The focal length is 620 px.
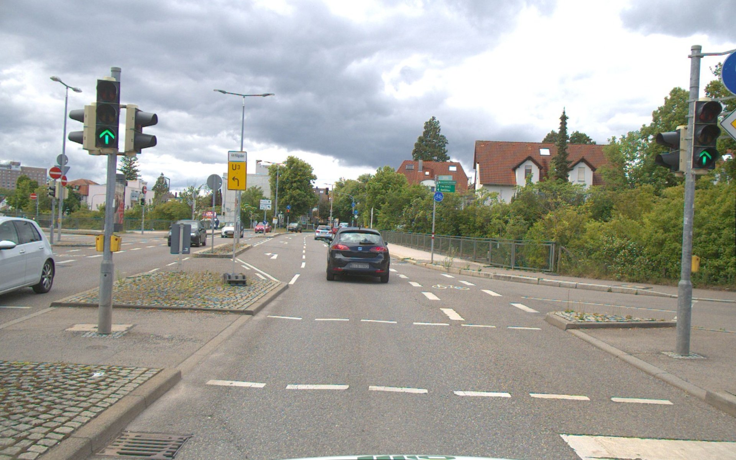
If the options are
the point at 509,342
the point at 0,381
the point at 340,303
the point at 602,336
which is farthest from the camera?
the point at 340,303

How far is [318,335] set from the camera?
28.1 ft

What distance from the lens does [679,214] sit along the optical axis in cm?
1899

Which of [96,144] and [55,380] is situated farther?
[96,144]

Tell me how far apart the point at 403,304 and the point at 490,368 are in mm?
5499

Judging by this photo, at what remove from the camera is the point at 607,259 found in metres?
20.3

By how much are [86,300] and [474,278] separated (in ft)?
43.4

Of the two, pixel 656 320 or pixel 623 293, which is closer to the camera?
pixel 656 320

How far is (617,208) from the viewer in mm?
22320

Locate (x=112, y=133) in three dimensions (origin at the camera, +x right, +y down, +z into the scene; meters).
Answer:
(-3.20, -1.08, 7.59)

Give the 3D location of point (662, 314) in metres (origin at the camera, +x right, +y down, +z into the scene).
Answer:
(5.78, 1.68, 12.42)

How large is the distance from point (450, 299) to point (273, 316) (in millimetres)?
4940

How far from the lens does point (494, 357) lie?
7504 millimetres

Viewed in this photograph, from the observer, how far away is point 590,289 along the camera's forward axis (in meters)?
17.7

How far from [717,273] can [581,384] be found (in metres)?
14.0

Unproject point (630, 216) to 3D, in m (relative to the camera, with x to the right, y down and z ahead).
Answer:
(8.29, -0.29, 19.97)

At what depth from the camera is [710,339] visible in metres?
9.02

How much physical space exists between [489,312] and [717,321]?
4.22 m

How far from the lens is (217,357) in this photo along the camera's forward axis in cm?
693

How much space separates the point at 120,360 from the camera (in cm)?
645

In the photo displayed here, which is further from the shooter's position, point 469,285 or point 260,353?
point 469,285

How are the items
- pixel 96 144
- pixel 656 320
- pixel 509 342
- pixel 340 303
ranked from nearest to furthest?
pixel 96 144, pixel 509 342, pixel 656 320, pixel 340 303

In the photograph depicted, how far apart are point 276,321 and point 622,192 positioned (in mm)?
14761
